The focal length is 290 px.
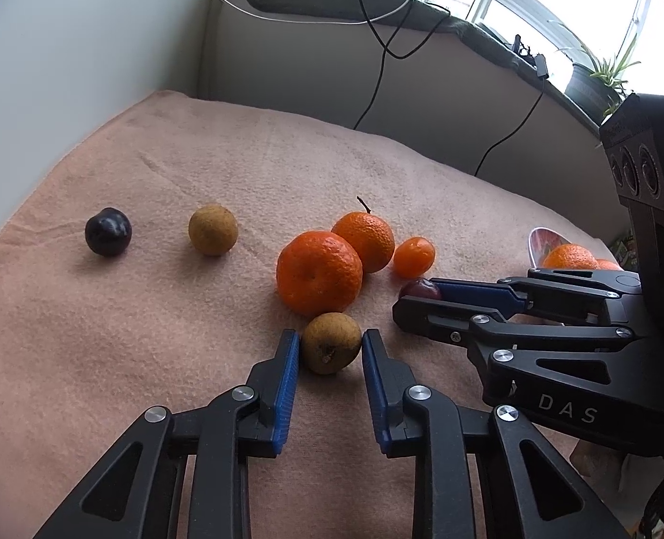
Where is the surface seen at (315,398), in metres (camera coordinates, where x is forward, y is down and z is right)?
(0.115, 0.055, -0.007)

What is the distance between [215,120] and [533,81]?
498mm

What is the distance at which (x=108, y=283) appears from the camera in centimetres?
11.6

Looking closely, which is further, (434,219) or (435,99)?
(435,99)

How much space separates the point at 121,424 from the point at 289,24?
46.4cm

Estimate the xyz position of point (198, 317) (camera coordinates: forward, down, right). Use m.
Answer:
(0.124, 0.023, -0.062)

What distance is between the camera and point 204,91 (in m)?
0.378

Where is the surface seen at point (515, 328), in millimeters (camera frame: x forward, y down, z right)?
(90, 22, 67)

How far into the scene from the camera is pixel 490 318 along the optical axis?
103mm

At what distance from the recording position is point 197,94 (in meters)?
0.379

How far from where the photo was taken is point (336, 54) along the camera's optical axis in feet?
1.099

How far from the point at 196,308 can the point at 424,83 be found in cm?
42.9

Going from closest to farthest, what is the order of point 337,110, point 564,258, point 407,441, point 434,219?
point 407,441 < point 564,258 < point 434,219 < point 337,110

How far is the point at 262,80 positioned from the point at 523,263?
16.71 inches

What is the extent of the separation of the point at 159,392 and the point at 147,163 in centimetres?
16.6

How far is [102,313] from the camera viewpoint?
0.105 metres

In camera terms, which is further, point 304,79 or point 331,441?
point 304,79

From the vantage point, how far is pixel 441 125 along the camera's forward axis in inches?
16.12

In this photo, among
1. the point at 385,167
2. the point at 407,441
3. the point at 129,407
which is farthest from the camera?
the point at 385,167

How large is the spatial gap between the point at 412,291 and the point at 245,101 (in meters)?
0.410

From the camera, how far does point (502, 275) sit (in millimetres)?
215

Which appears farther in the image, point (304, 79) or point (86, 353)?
point (304, 79)

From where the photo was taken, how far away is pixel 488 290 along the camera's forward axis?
0.440 feet
